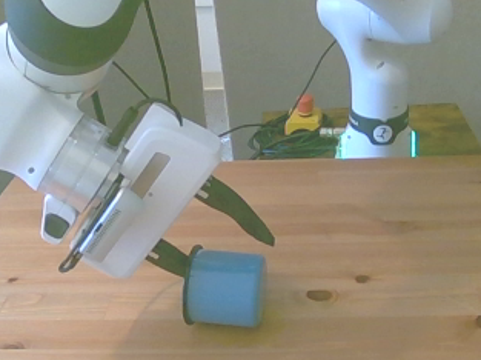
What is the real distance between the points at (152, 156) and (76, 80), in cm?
9.5
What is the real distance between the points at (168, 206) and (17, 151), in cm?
14.2
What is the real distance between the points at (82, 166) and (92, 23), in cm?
12.9
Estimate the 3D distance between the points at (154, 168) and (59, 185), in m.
0.086
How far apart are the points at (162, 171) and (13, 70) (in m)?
0.161
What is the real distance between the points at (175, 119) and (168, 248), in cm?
15.9
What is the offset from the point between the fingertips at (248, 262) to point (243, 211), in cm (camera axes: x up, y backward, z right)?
5.5, 4.4, -0.2
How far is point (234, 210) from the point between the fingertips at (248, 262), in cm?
7.9
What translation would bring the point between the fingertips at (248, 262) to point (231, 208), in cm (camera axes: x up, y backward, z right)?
5.8, 5.5, -1.3
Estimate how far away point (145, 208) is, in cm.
58.3
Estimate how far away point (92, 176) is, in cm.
54.1
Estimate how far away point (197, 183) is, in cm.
56.5
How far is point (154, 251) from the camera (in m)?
0.625
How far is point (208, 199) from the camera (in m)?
0.582
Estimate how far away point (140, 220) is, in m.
0.593
